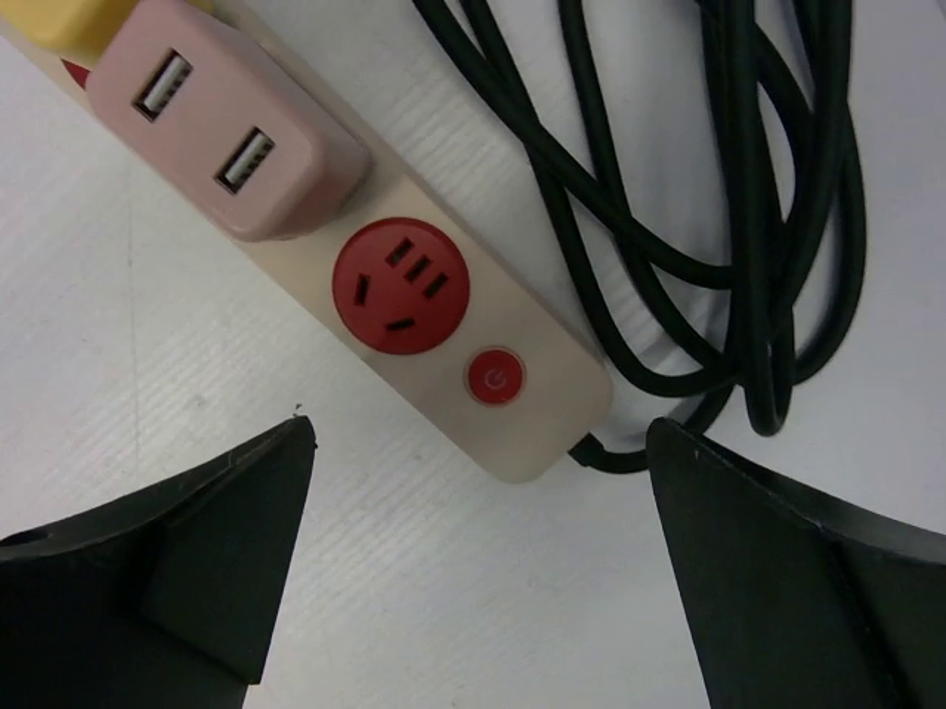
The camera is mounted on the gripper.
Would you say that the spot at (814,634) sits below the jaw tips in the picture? Yes
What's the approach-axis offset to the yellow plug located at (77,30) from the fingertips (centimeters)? Roughly 2.7 cm
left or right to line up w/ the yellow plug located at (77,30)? Left
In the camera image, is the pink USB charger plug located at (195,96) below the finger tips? No
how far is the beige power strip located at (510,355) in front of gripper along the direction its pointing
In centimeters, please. Roughly 2.4 cm
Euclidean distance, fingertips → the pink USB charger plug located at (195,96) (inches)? Roughly 3.7 in
